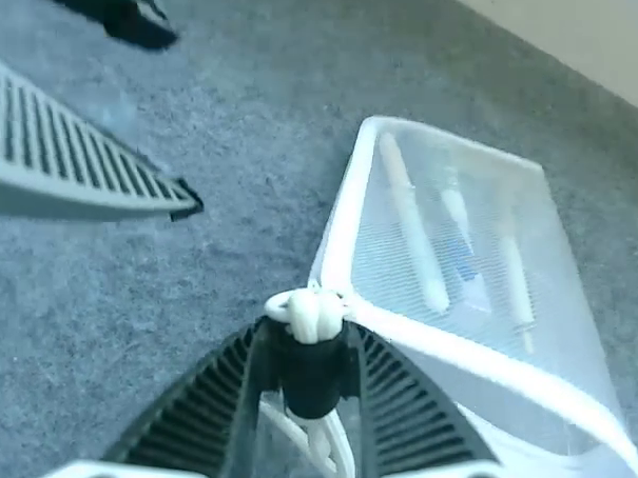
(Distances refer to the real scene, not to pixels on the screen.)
The distance of point x=171, y=165 from point x=458, y=233 is about 18 centimetres.
The distance of point x=310, y=245 from the pouch at x=460, y=272 is about 9 centimetres.
The range from the camera to the pouch at x=460, y=272 is 28 centimetres.
Looking through the camera, point x=274, y=465 is about 21 centimetres away.
Of the two, point x=439, y=18 and point x=171, y=165, the farther is point x=439, y=18.
From the viewpoint of this photo, point x=458, y=233 is 29 centimetres away.
From the viewpoint of this photo, point x=274, y=307 is 12 centimetres away.
Along the camera's viewing axis, point x=310, y=245 is 28 centimetres out.
